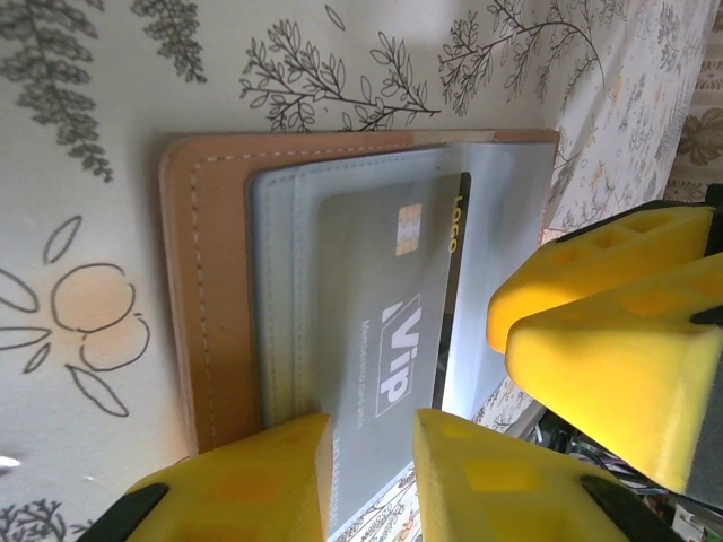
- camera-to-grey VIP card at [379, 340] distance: 10.4 centimetres
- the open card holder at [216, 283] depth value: 6.9 centimetres
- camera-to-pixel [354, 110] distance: 9.0 centimetres
